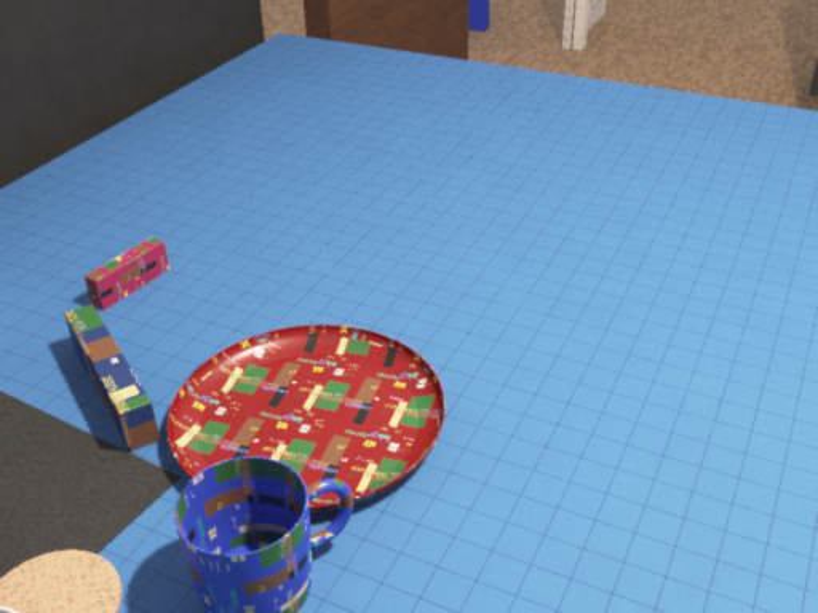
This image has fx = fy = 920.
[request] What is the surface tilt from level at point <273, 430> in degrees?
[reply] 0
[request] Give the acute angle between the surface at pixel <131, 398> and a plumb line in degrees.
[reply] 89
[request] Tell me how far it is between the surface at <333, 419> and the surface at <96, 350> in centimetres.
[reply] 23
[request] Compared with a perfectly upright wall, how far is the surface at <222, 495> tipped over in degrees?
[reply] 3
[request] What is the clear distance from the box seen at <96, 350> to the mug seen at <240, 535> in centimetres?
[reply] 15
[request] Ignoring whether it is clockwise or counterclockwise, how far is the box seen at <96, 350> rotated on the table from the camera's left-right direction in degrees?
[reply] 58
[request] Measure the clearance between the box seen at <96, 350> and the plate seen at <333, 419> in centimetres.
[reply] 1
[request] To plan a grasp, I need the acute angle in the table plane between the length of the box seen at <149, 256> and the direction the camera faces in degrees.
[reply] 35
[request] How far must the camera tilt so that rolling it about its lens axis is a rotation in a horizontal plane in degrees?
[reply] 55
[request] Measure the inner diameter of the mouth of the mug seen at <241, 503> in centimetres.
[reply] 9
